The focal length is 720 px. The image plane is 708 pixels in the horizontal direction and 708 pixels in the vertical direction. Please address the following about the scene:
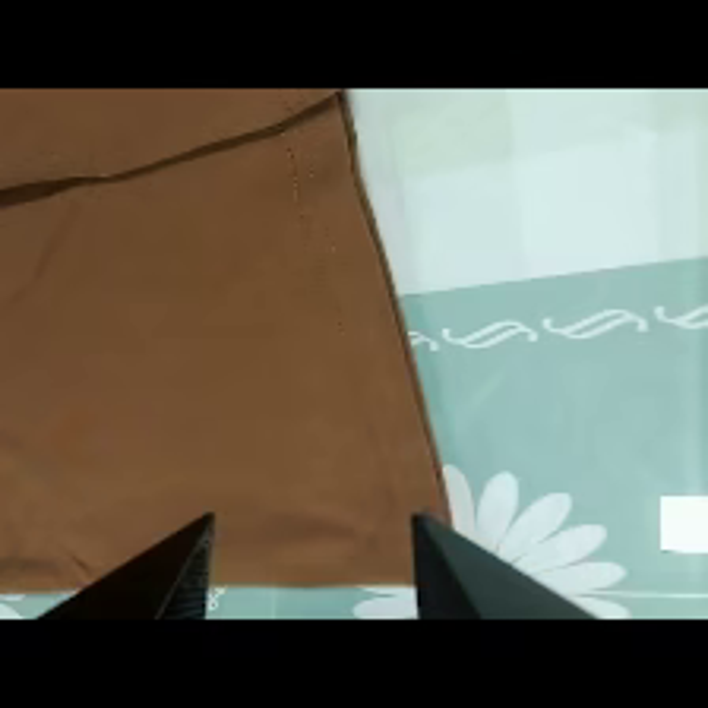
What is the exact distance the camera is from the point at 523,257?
0.250 m

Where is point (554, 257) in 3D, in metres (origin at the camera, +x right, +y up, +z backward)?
(0.084, 0.047, -0.247)

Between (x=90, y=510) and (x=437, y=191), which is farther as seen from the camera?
(x=90, y=510)

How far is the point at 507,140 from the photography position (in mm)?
235

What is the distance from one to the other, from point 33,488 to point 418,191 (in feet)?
0.812

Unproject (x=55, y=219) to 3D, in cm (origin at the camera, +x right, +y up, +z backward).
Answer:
(-10.2, 7.1, -29.5)

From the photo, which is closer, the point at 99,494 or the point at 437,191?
the point at 437,191

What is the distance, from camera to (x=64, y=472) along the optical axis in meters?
0.362

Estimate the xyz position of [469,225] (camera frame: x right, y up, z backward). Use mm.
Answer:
(56, 58, -251)

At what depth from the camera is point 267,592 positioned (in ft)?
1.169

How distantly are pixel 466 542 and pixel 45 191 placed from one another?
0.717 ft

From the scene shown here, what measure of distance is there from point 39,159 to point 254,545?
0.630ft

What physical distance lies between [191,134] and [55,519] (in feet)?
0.714

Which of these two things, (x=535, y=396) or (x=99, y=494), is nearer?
(x=535, y=396)

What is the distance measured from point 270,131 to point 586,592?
0.725 feet

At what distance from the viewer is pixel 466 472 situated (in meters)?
0.294

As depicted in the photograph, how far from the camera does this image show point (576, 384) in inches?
10.42

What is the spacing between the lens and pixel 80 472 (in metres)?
0.359

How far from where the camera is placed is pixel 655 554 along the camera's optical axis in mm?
284

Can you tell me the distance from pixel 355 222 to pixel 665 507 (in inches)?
6.22

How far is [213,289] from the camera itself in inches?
11.40
